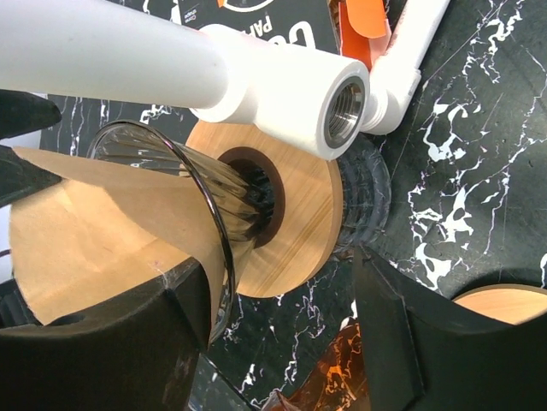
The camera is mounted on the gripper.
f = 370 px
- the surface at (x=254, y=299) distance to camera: 0.374 metres.
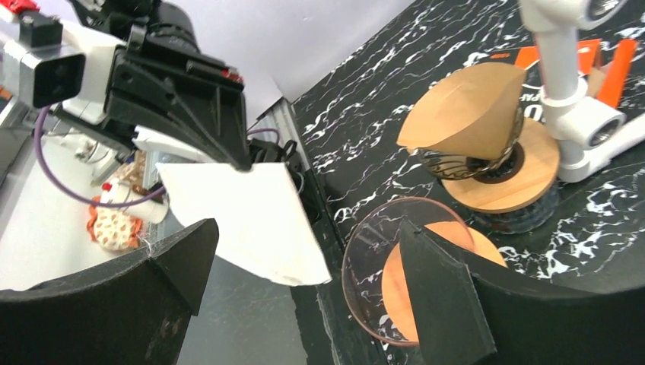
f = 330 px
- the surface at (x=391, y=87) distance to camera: 0.661 metres.
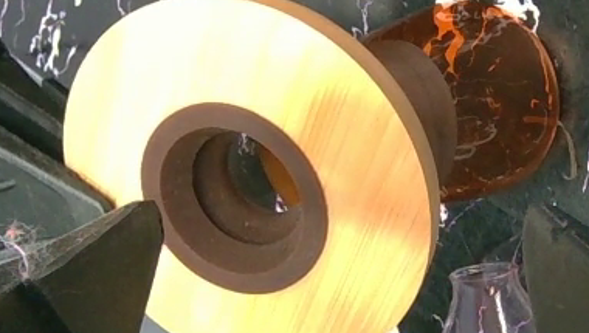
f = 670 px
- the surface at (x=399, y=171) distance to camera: 0.172 metres.
